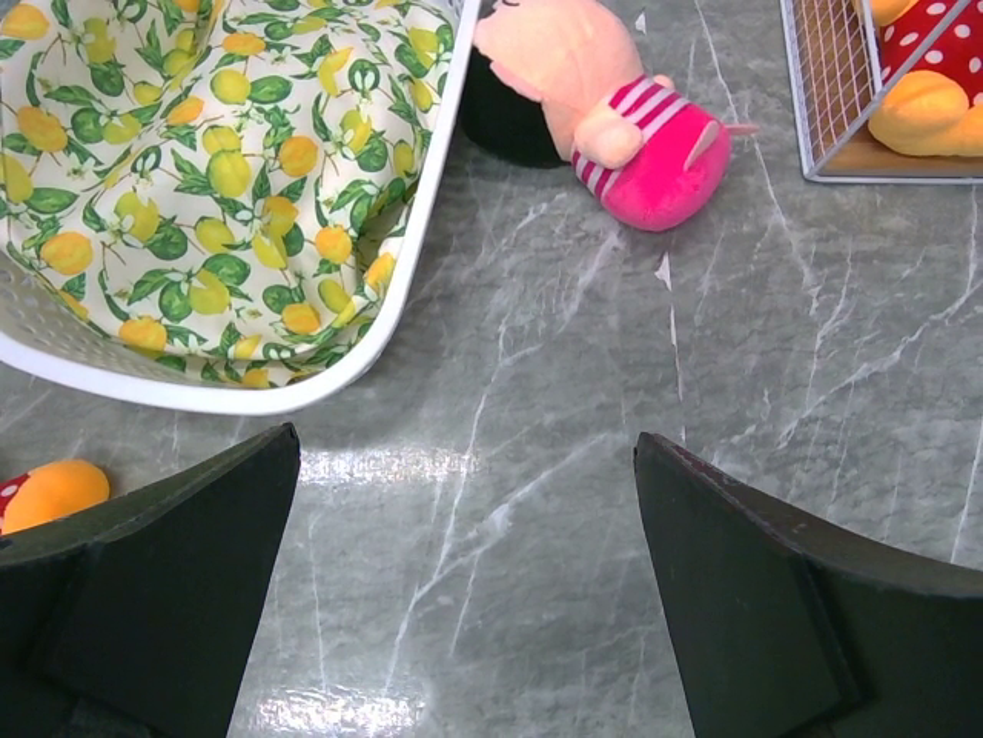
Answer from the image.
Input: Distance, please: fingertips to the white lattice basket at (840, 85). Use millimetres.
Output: 369
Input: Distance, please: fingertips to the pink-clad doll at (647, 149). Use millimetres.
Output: 254
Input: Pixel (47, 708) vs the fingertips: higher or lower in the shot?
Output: lower
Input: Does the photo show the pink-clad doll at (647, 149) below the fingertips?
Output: no
